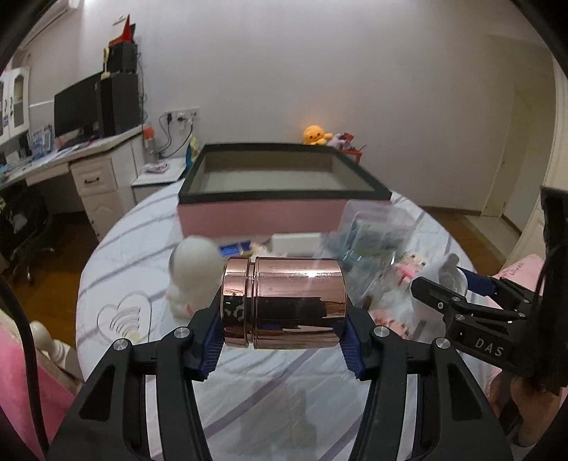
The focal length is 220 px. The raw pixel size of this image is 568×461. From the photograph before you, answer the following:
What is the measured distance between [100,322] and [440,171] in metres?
2.367

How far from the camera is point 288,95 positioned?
1.165 meters

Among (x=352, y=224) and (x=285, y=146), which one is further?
(x=285, y=146)

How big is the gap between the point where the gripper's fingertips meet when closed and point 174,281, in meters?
0.076

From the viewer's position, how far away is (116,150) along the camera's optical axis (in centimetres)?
78.9

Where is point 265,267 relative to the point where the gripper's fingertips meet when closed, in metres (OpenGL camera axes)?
(-0.006, 0.021, 0.039)

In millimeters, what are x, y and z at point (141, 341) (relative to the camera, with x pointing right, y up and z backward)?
(-110, -86, -134)

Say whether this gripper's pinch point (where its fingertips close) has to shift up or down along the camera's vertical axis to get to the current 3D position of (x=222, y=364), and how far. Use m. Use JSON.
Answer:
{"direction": "down", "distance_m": 0.059}

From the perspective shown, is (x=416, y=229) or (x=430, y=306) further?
(x=416, y=229)

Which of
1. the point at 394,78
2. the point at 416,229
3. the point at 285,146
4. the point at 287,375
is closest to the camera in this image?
the point at 287,375

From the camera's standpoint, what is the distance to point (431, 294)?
0.131 meters

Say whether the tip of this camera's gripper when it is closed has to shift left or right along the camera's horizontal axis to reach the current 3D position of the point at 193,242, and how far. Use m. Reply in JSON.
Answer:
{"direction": "left", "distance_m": 0.061}

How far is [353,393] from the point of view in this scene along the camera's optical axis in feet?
0.382

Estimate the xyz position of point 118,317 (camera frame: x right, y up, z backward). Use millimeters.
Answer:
(-143, -75, -145)

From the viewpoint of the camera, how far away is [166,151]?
4.051ft

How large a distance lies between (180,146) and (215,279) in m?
1.377

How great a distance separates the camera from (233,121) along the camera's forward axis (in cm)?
121.7

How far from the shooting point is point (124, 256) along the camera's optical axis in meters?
0.205

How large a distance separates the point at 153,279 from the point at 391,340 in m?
0.206

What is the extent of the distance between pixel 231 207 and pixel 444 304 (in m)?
0.219

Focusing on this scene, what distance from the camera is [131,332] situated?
138 mm

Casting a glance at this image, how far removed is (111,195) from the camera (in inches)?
33.34

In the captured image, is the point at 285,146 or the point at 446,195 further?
the point at 446,195

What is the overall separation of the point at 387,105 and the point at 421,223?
1.414 metres

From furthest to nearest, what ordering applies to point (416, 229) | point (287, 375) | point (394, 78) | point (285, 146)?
point (394, 78) > point (285, 146) > point (416, 229) > point (287, 375)

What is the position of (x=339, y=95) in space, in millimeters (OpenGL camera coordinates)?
(396, 905, -1190)

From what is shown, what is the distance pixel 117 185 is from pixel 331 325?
44.98 inches
